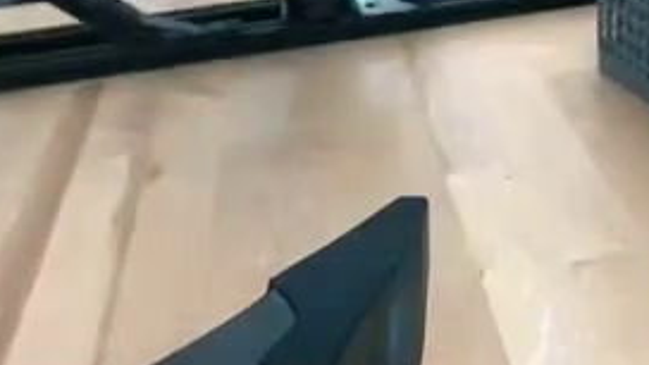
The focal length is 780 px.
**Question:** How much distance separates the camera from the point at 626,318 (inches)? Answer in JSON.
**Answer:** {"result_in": 14.2}

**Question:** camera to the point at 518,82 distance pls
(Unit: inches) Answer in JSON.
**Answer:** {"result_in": 21.8}

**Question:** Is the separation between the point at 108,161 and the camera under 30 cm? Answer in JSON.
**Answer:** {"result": false}

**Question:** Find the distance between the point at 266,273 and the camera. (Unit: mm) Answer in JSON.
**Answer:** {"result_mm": 438}

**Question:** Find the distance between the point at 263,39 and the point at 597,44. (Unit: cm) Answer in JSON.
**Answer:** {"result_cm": 27.2}

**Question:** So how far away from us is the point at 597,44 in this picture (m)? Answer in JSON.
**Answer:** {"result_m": 0.584}

